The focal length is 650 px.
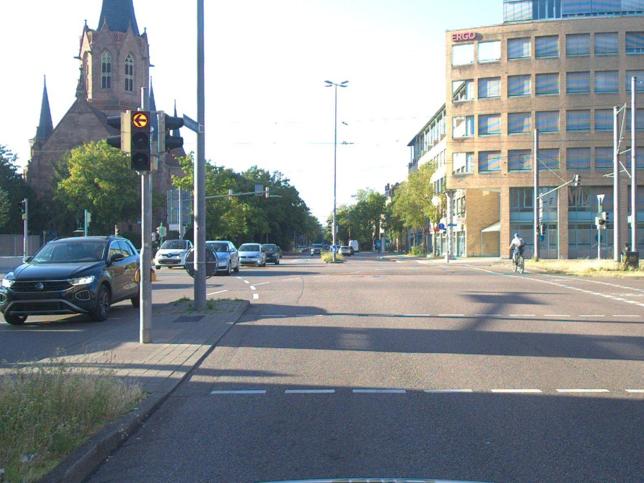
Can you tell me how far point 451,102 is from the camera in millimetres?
65909

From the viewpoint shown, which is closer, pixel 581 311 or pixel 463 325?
pixel 463 325

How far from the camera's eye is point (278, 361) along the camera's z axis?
26.6ft

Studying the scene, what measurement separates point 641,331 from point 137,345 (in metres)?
7.88

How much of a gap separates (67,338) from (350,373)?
520 cm

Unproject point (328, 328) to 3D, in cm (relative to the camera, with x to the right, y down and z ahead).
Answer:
(11, 139, 1093)

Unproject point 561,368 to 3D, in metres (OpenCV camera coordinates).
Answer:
(2.81, 1.42, 7.53)

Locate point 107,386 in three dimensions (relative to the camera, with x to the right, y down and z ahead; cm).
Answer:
(-171, 110, 527)

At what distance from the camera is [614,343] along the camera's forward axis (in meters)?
9.30

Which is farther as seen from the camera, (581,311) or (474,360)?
(581,311)

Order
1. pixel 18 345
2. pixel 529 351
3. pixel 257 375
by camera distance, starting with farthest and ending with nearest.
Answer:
1. pixel 18 345
2. pixel 529 351
3. pixel 257 375

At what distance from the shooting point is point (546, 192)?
2216 inches

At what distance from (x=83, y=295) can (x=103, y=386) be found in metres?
6.76

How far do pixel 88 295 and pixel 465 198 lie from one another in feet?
219

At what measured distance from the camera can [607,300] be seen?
15.4 m

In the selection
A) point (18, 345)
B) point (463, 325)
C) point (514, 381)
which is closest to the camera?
point (514, 381)

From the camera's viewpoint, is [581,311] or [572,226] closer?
[581,311]

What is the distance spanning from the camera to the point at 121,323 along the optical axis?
12055 mm

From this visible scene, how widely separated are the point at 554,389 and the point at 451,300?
8628mm

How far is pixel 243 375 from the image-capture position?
24.1 ft

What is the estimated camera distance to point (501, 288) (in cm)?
1843

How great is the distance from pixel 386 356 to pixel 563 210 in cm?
5855

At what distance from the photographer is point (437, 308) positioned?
44.9ft
